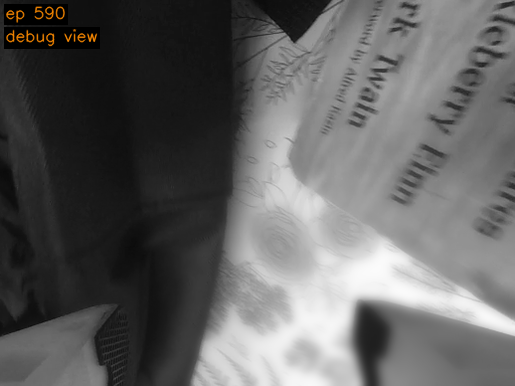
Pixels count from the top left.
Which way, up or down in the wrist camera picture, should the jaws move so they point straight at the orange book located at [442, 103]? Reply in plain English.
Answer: Up.
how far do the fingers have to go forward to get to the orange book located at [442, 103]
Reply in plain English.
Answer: I'd say 3.9 cm.
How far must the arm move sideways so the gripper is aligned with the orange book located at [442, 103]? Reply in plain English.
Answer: Probably 5.8 cm to the right.
